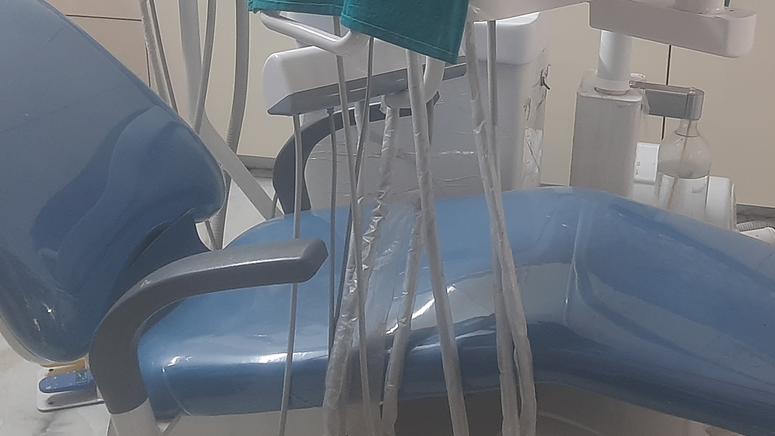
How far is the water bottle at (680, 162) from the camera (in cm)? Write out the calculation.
Edges: (693, 88), (678, 213)
Physical span ≈ 21.6 cm
Apparent span = sqrt((693 - 678)^2 + (213 - 88)^2) = 126 px
Focal length ≈ 1030 px
Distance = focal length * physical span / apparent span = 1030 * 21.6 / 126 = 176.6 cm
